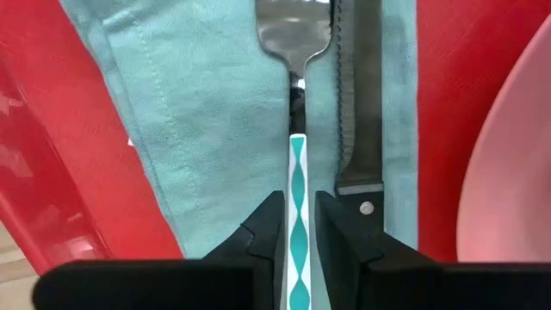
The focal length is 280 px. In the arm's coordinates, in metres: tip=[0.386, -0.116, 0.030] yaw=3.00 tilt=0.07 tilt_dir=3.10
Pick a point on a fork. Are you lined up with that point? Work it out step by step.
Fork: at (295, 129)
Spot straight below the gripper: (298, 191)
Offset right in the image: about -0.002 m
Offset up in the image: about 0.027 m
Image right, in the arm's axes = (cos(yaw), sin(yaw)) = (cos(3.00), sin(3.00)) = (-0.990, 0.141)
Image up, in the arm's axes = (-sin(yaw), cos(yaw)) = (-0.141, -0.990)
Move = offset right * image right + offset up * image up = -0.002 * (-0.990, 0.141) + 0.027 * (-0.141, -0.990) = (-0.002, -0.027) m
Goal = tip + move = (0.386, -0.116) + (-0.002, -0.027) = (0.384, -0.143) m
Length of the move = sqrt((-0.002)^2 + (-0.027)^2) = 0.027 m
Lined up (within 0.02 m)? 0.027 >= 0.02, so no
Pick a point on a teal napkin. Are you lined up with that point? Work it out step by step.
Teal napkin: at (207, 112)
Spot straight below the gripper: (298, 191)
Offset right in the image: about -0.037 m
Offset up in the image: about 0.035 m
Image right, in the arm's axes = (cos(yaw), sin(yaw)) = (cos(3.00), sin(3.00)) = (-0.990, 0.141)
Image up, in the arm's axes = (-sin(yaw), cos(yaw)) = (-0.141, -0.990)
Move = offset right * image right + offset up * image up = -0.037 * (-0.990, 0.141) + 0.035 * (-0.141, -0.990) = (0.032, -0.040) m
Goal = tip + move = (0.386, -0.116) + (0.032, -0.040) = (0.418, -0.156) m
Length of the move = sqrt(0.032^2 + (-0.040)^2) = 0.051 m
Lined up (within 0.02 m)? 0.051 >= 0.02, so no
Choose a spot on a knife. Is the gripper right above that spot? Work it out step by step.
Knife: at (359, 102)
Spot straight below the gripper: (298, 191)
Offset right in the image: about 0.024 m
Offset up in the image: about 0.038 m
Image right, in the arm's axes = (cos(yaw), sin(yaw)) = (cos(3.00), sin(3.00)) = (-0.990, 0.141)
Image up, in the arm's axes = (-sin(yaw), cos(yaw)) = (-0.141, -0.990)
Move = offset right * image right + offset up * image up = 0.024 * (-0.990, 0.141) + 0.038 * (-0.141, -0.990) = (-0.029, -0.034) m
Goal = tip + move = (0.386, -0.116) + (-0.029, -0.034) = (0.357, -0.150) m
Length of the move = sqrt((-0.029)^2 + (-0.034)^2) = 0.045 m
Lined up (within 0.02 m)? 0.045 >= 0.02, so no
